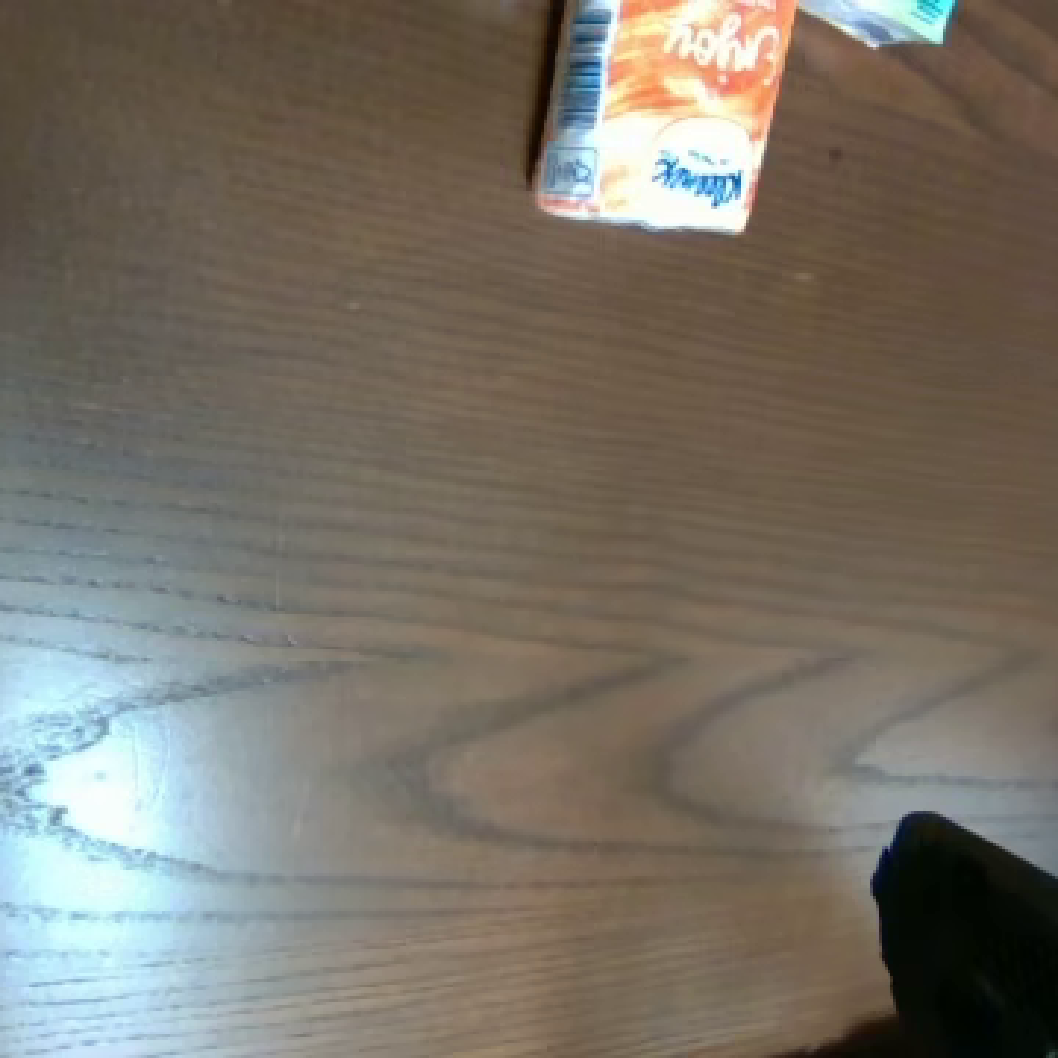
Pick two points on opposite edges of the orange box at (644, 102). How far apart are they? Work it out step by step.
Real size: about 5.3 cm
Endpoints: (552, 85), (769, 125)
Apparent size = sqrt((769 - 552)^2 + (125 - 85)^2) = 221 px
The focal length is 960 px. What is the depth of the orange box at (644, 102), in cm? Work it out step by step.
Distance = focal length * real size / apparent size = 960 * 5.3 / 221 = 23.0 cm
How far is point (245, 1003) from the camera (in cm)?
30.2
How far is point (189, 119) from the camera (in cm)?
21.4
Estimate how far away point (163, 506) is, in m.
0.240
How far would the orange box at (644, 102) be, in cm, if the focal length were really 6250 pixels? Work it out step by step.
Distance = focal length * real size / apparent size = 6250 * 5.3 / 221 = 149.9 cm
